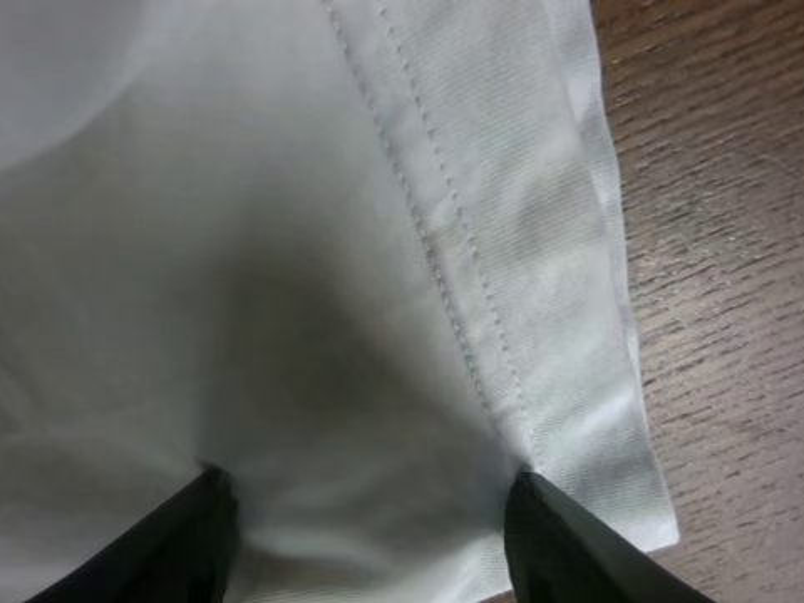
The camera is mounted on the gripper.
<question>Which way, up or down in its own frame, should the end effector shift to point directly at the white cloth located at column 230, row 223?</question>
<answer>up</answer>
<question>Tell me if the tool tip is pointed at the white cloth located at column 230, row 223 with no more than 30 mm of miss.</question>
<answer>nope</answer>
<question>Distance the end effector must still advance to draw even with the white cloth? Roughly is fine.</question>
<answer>7 mm</answer>
